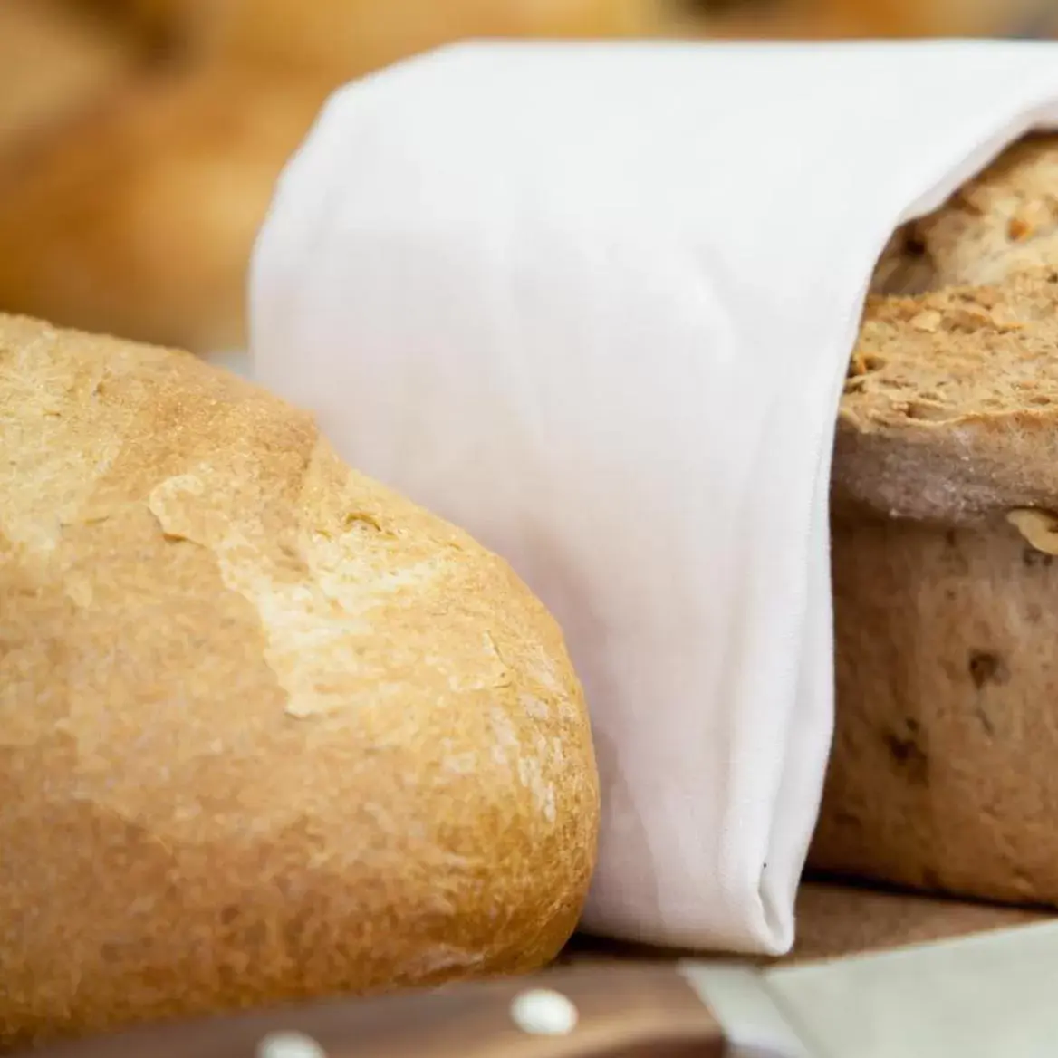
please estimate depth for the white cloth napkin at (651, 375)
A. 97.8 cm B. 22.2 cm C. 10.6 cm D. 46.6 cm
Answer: D. 46.6 cm
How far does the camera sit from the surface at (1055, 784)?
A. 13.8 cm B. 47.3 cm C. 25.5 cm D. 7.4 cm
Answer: B. 47.3 cm
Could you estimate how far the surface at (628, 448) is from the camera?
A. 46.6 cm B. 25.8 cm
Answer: A. 46.6 cm
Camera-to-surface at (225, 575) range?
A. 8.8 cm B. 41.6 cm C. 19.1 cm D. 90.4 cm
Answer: B. 41.6 cm
